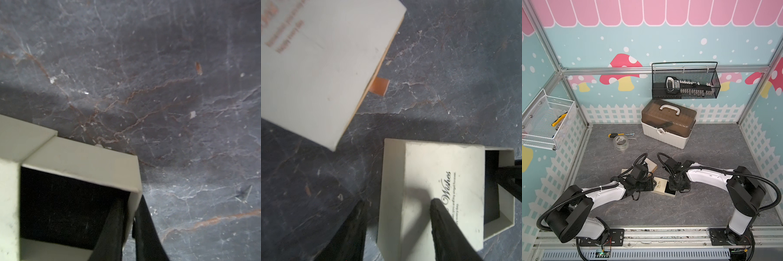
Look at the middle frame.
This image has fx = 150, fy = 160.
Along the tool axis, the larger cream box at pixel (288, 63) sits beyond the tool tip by 0.6 centimeters.
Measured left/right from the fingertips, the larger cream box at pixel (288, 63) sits 4.8 centimeters left.
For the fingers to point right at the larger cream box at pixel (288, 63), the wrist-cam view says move up.
